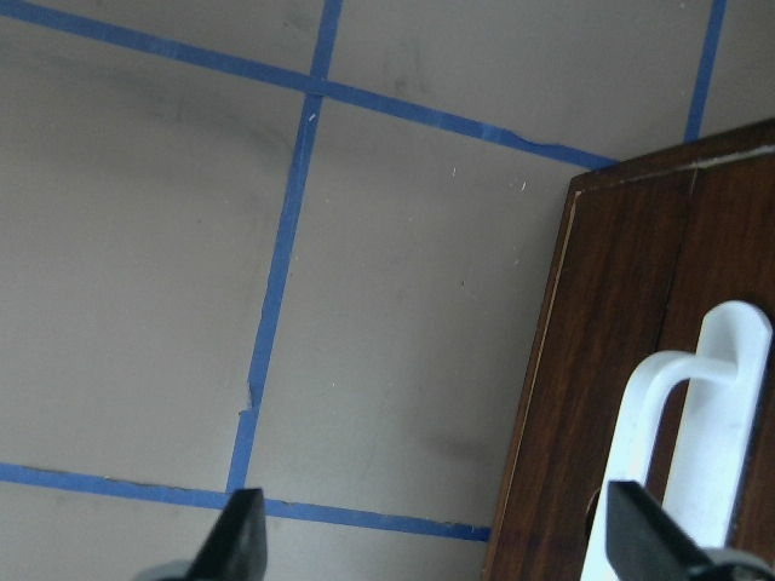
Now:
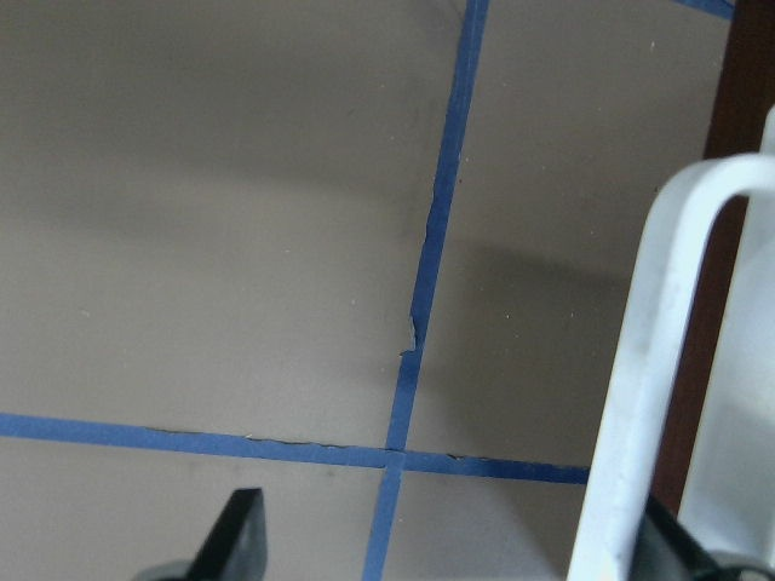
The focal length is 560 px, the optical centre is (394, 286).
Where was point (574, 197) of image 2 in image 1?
[389, 289]
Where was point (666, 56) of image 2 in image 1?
[466, 178]
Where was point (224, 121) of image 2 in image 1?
[98, 226]
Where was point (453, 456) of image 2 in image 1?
[286, 503]
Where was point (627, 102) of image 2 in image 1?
[434, 214]
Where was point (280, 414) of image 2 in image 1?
[135, 460]
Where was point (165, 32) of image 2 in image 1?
[54, 160]
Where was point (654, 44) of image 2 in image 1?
[455, 169]
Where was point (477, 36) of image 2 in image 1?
[305, 164]
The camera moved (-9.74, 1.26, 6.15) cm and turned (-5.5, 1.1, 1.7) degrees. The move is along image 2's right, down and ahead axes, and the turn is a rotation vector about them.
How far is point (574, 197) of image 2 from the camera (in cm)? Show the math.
In image 1: (389, 289)
Lens distortion: small
With the camera's turn undone = (389, 289) rotated by (5.5, -1.1, -1.7) degrees = (377, 235)
Parallax in x = 377 − 574 = -197 px
Pixels from centre = 377 − 394 = -17 px
Depth = (focal length × move right − pixels from centre × move ahead) / parallax = (560 × (-9.74) − (-17) × 6.15) / (-197) = (-5454.4 − (-104.55)) / (-197) = -5349.85 / (-197) = 27.2 cm
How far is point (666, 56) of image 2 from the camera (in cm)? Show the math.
In image 1: (466, 178)
Lens distortion: small
With the camera's turn undone = (466, 178) rotated by (5.5, -1.1, -1.7) degrees = (453, 119)
Parallax in x = 453 − 666 = -213 px
Pixels from centre = 453 − 394 = 59 px
Depth = (focal length × move right − pixels from centre × move ahead) / parallax = (560 × (-9.74) − 59 × 6.15) / (-213) = (-5454.4 − 362.85) / (-213) = -5817.25 / (-213) = 27.3 cm
